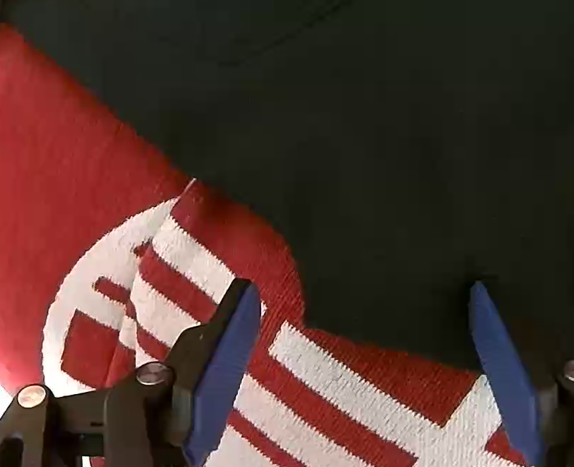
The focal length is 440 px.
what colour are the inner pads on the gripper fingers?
The pads are blue.
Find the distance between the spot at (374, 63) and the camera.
The depth of the spot at (374, 63) is 5.6 inches.
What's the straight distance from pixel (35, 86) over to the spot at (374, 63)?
Straight-line distance, pixel (35, 86) to the spot at (374, 63): 7.6 inches.
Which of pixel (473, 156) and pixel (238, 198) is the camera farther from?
Of pixel (473, 156) and pixel (238, 198), the one farther from the camera is pixel (238, 198).
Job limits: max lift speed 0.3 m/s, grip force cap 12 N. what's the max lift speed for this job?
0.3 m/s
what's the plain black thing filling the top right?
a piece of black fabric
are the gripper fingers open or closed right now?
The gripper fingers are open, with a gap between them.
